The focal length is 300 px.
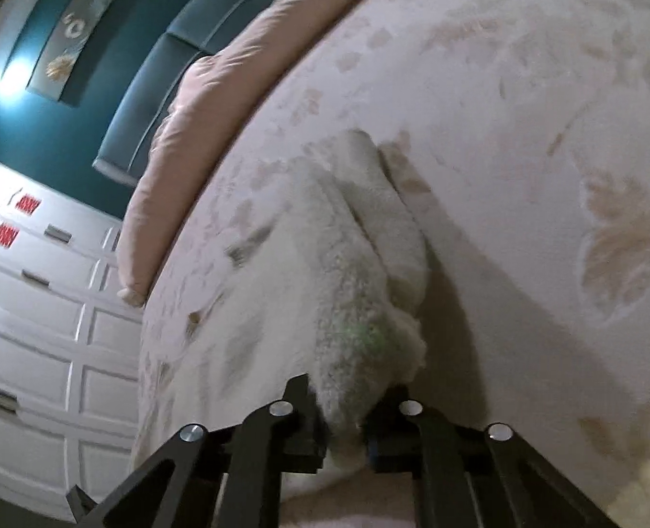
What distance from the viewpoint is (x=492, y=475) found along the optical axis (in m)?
0.049

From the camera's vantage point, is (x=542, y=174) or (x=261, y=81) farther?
(x=261, y=81)

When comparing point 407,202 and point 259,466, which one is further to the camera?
point 407,202

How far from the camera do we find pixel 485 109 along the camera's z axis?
172 mm

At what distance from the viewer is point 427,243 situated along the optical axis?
176mm

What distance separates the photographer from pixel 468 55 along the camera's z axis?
202mm

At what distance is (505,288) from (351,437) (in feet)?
0.349

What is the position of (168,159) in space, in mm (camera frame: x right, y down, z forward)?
(-444, -297, 707)

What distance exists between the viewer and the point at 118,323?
1382 millimetres

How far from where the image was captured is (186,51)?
45.82 inches

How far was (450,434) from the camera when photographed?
0.204ft

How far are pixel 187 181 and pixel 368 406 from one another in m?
0.831

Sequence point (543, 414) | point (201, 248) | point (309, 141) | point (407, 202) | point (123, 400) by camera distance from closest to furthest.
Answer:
point (543, 414), point (407, 202), point (309, 141), point (201, 248), point (123, 400)

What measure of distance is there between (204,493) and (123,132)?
6.452ft

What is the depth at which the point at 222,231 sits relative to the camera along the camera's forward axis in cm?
48.3

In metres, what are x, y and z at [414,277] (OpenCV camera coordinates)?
(0.046, 0.007, 0.146)

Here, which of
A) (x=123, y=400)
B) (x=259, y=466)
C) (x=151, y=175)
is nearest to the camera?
(x=259, y=466)

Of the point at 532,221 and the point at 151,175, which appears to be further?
the point at 151,175

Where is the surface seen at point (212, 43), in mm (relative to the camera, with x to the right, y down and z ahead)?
(-628, -1186, 1163)

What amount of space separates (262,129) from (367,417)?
58.6 centimetres

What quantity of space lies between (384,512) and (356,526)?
0.089 feet

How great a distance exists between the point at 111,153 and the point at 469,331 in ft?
6.695

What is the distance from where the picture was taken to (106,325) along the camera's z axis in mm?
1309
